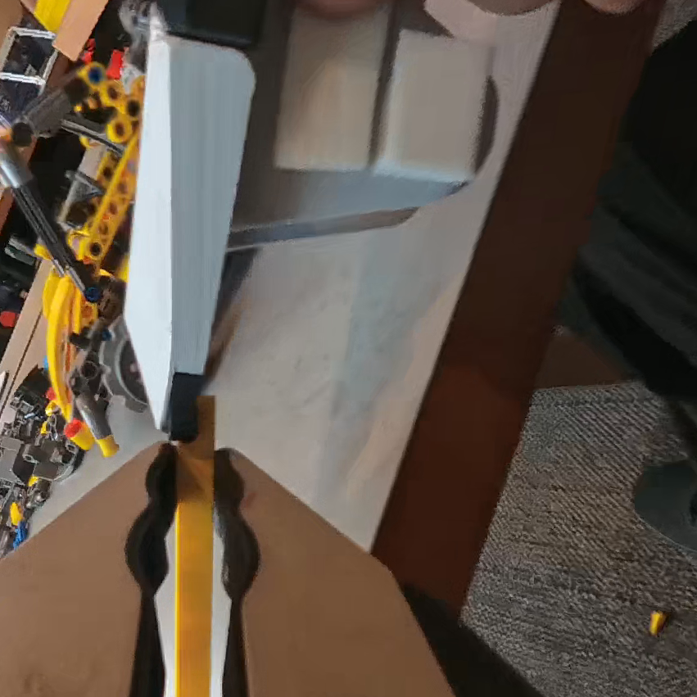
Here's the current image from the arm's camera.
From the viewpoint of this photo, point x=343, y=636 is 81 mm away.
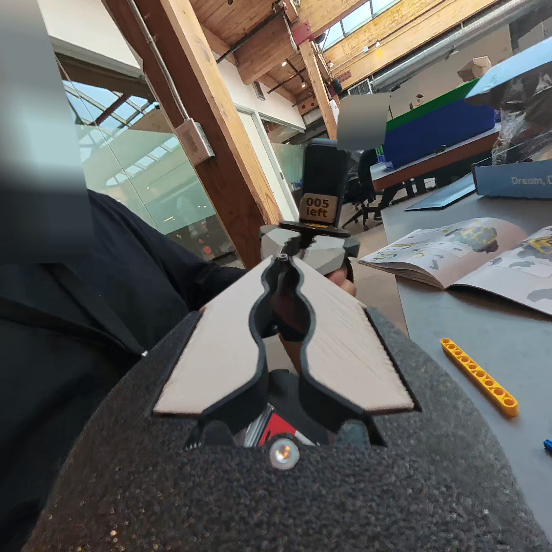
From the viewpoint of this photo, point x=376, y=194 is 3404 mm away.
